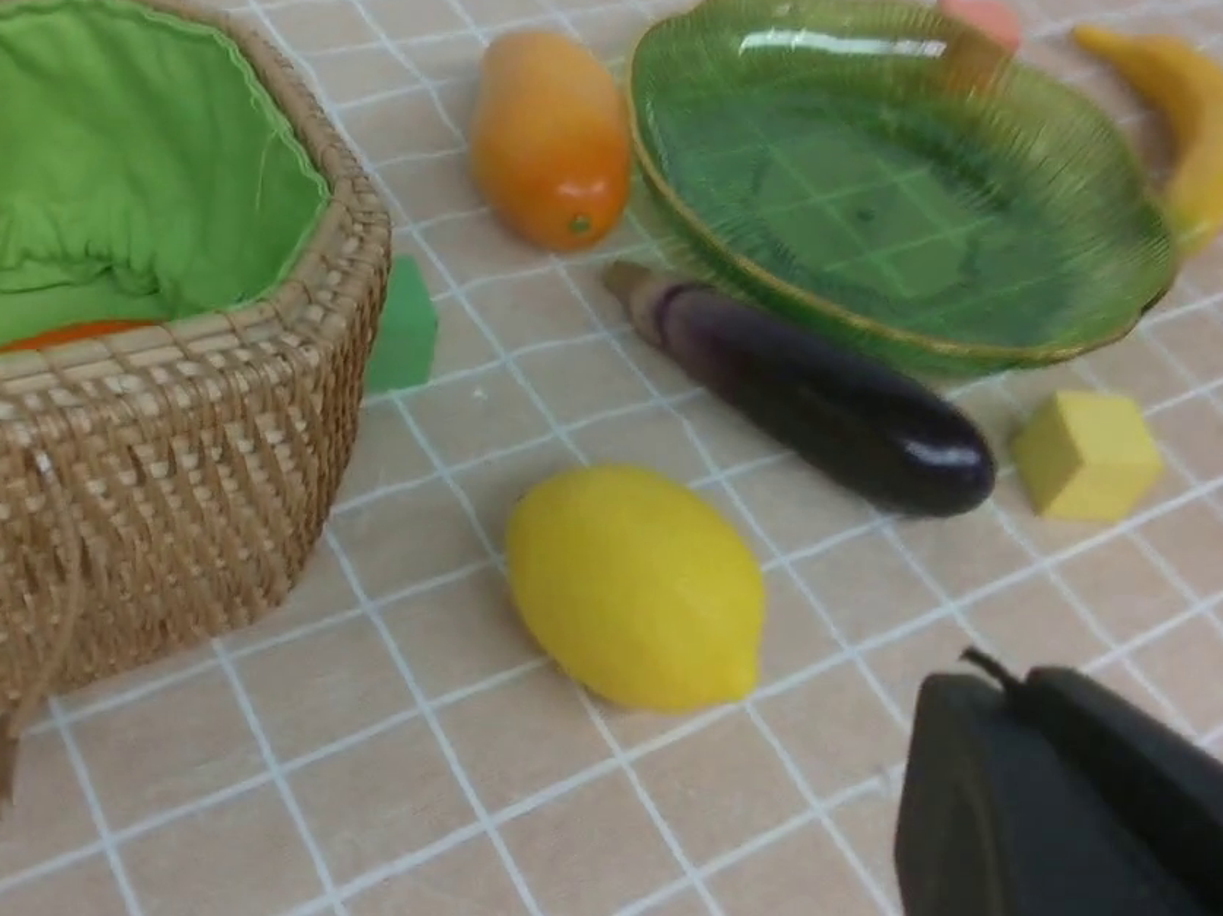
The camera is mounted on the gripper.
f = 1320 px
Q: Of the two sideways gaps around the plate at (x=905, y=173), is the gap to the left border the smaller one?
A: no
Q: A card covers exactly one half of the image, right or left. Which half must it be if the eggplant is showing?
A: left
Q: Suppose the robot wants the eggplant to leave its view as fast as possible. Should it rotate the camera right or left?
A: left
